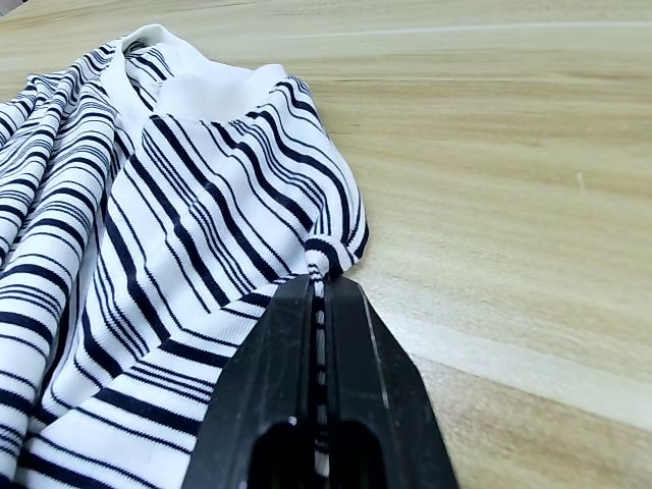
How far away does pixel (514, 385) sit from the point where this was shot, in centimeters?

Roughly 7 centimeters

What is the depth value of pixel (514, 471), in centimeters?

Roughly 7 centimeters

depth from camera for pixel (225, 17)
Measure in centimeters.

Roughly 24 centimeters

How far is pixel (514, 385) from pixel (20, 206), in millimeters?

Roughly 199 millimeters

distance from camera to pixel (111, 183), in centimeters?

Roughly 14 centimeters

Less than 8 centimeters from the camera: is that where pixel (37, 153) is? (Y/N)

N

